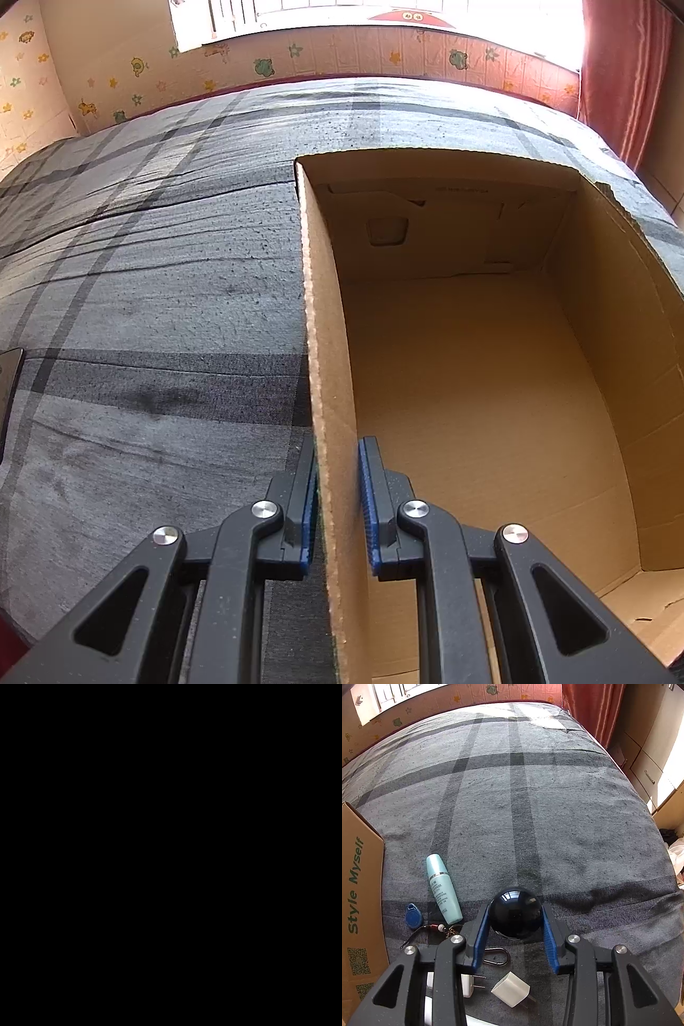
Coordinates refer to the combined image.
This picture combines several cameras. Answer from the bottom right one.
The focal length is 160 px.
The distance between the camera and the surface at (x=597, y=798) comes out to 23 centimeters.
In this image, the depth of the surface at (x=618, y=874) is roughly 17 centimeters.
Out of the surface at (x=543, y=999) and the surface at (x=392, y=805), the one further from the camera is the surface at (x=392, y=805).
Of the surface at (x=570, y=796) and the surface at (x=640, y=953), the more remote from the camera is the surface at (x=570, y=796).
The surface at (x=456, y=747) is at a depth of 33 centimeters.
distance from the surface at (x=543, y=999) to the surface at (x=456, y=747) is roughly 51 centimeters
